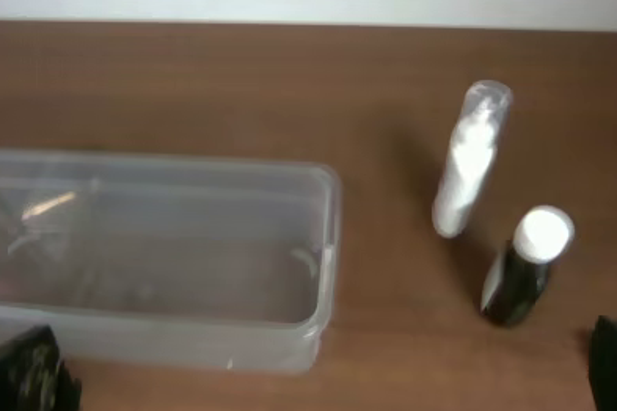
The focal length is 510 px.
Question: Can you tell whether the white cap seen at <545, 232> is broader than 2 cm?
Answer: Yes

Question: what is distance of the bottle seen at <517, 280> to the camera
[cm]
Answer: 35 cm

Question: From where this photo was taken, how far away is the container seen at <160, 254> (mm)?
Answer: 455 mm

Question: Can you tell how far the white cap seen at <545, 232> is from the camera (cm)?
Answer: 32 cm

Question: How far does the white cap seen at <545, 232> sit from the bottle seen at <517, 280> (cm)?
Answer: 4 cm

